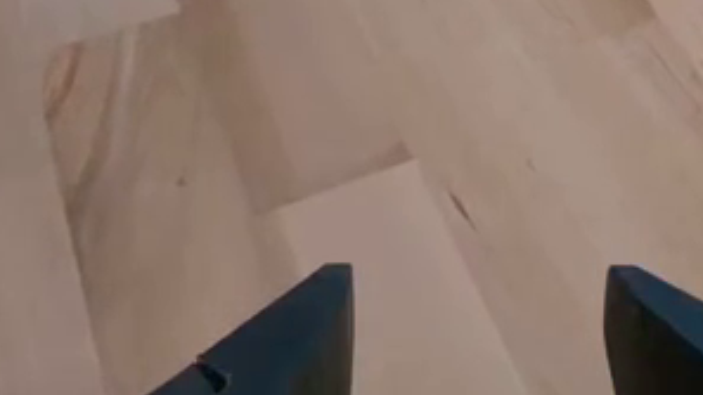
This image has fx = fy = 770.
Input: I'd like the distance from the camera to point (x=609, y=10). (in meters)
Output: approx. 0.236 meters
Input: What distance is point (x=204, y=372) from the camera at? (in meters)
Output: approx. 0.075 meters
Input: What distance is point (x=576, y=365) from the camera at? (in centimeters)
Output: approx. 18.0 centimeters
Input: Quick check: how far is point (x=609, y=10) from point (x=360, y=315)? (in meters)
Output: approx. 0.126 meters
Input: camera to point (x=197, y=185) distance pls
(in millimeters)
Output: approx. 212 millimeters
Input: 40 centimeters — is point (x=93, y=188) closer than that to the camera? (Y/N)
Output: Y
